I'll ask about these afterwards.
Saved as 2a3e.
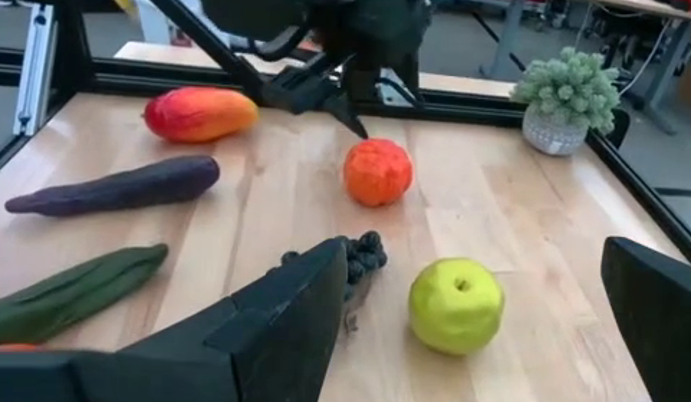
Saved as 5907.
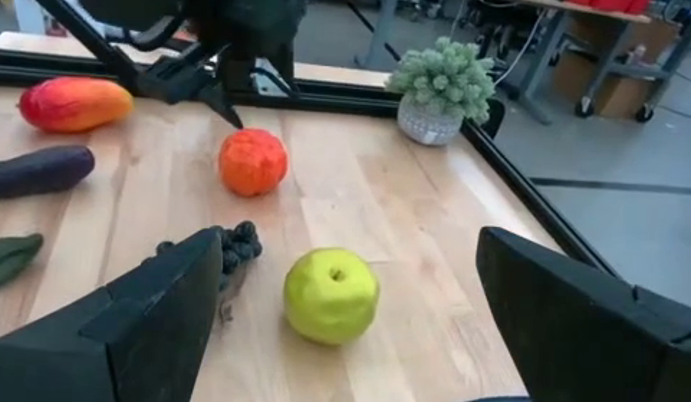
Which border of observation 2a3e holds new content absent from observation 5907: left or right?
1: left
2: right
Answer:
1: left
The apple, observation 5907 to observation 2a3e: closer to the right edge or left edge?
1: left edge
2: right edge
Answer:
2: right edge
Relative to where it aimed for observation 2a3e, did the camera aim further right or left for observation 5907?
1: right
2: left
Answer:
1: right
